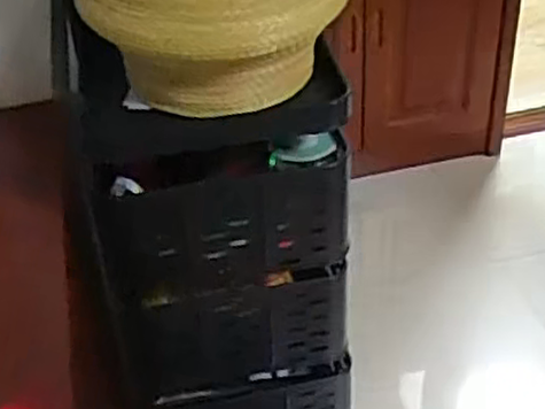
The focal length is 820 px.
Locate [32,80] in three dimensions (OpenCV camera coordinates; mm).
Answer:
(-307, -158, 1033)

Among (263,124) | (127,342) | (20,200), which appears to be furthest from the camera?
(127,342)

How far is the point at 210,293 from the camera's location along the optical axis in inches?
36.53

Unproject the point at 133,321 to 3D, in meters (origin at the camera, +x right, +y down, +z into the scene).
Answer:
(-0.163, 0.137, 0.954)

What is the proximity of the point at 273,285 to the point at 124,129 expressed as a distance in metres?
0.256

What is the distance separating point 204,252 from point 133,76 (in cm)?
20.0

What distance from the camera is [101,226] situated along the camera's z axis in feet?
2.755

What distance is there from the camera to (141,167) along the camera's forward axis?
0.809m

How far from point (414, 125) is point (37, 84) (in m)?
1.918

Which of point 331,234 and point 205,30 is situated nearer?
point 205,30

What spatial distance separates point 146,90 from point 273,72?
0.129 m

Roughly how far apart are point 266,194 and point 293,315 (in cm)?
20.2

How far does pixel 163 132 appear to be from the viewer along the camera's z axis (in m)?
0.802

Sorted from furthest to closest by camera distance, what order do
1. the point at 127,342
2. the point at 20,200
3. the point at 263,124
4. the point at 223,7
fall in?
the point at 127,342, the point at 20,200, the point at 263,124, the point at 223,7

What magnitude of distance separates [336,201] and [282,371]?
0.928 ft

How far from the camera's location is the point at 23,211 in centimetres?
86.2

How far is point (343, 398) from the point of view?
1080 mm

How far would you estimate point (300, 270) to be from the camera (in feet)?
3.001

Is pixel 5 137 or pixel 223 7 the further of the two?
pixel 5 137

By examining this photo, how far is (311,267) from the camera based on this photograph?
91.6cm

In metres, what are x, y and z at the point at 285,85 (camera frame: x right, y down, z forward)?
(0.012, -0.120, 0.832)

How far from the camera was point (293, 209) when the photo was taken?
2.774 ft

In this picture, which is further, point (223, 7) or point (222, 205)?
point (222, 205)
